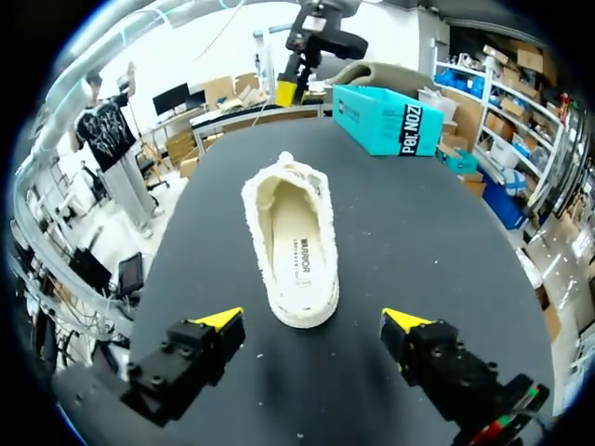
Question: please estimate depth for pixel x=442, y=186
Report lengths in cm.
Answer: approx. 36.1cm

Question: How much farther from the camera is pixel x=176, y=142 than pixel x=233, y=228? Report lengths in cm.
Answer: approx. 180.7cm

Question: Please verify whether the lens is less than 50cm from pixel x=403, y=196. Answer yes or no.
Answer: yes

Question: does pixel x=311, y=387 exceed 30cm in distance from the camera
Answer yes or no.
Answer: no

Question: Which is nearer to us in this shot, pixel x=271, y=325 or pixel x=172, y=189?
Answer: pixel x=271, y=325

Question: how far away is pixel x=311, y=387 from pixel x=442, y=186
Report lengths in cm.
Answer: approx. 45.4cm

Question: How far are pixel x=403, y=196 and pixel x=271, y=325 from each other? Report lengths in cm.
Answer: approx. 31.2cm

